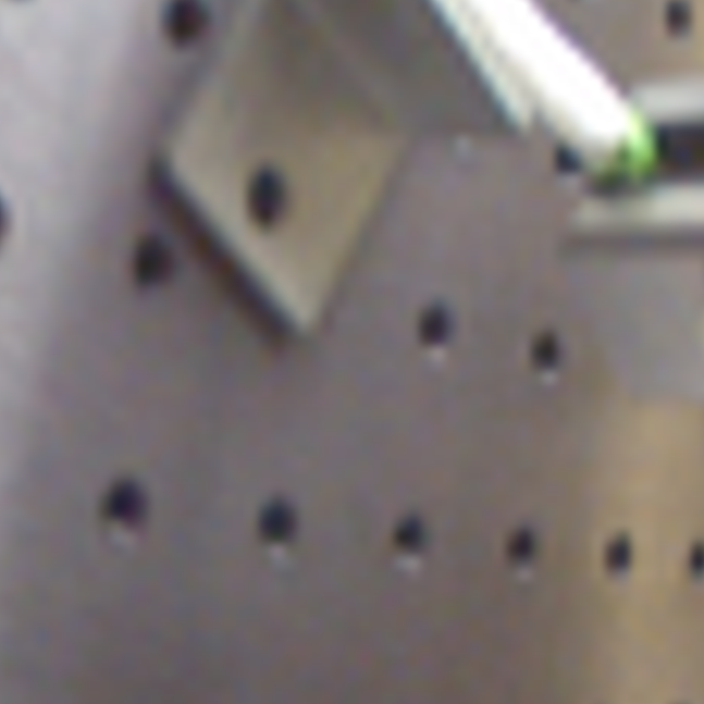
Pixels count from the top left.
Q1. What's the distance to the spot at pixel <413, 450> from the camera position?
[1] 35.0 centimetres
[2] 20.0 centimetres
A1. [2]

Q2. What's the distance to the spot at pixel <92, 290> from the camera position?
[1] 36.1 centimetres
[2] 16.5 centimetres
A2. [2]

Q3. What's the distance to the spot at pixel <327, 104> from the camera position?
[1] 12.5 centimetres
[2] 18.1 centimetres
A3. [2]

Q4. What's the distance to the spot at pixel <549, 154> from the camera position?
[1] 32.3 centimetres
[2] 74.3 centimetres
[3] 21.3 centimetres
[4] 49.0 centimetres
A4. [3]

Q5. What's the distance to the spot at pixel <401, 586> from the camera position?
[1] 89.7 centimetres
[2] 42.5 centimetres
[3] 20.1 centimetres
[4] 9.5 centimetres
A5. [3]

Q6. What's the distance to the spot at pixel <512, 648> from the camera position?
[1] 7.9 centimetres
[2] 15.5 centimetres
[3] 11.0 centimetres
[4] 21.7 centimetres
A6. [4]

